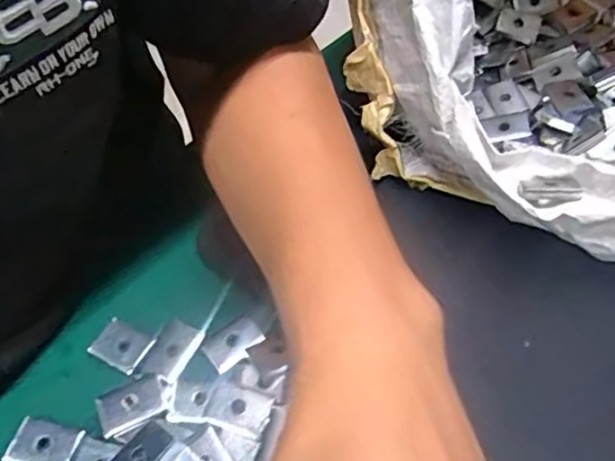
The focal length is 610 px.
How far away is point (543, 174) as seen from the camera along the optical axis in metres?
0.296

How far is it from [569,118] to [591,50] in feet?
0.214

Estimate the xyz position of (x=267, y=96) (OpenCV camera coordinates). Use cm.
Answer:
(-1.8, -6.3, 28.4)

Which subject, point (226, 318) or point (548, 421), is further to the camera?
point (226, 318)

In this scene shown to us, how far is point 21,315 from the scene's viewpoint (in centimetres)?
29.1

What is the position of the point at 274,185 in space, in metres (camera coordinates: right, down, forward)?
(-0.014, -0.020, 0.267)

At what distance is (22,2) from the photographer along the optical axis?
19.4 centimetres

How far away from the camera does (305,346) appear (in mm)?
211

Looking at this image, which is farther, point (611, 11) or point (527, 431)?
point (611, 11)

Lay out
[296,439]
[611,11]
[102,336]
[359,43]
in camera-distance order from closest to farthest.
1. [296,439]
2. [102,336]
3. [359,43]
4. [611,11]

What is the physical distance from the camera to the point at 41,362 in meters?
0.310

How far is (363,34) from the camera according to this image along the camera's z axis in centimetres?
33.6

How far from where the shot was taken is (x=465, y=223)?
0.331 metres

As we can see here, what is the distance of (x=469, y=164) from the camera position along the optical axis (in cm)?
30.0

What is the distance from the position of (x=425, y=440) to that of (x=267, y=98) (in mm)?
168

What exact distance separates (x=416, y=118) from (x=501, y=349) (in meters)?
0.128

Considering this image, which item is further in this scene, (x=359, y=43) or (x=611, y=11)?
(x=611, y=11)

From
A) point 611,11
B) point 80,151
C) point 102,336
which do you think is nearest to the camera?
point 80,151

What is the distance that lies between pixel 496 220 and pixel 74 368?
0.740 ft

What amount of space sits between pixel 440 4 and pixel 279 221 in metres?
0.143

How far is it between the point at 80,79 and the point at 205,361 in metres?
0.141

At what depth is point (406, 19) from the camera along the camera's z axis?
12.25 inches

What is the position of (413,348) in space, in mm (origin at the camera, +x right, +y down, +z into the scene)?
(37, 40, 210)
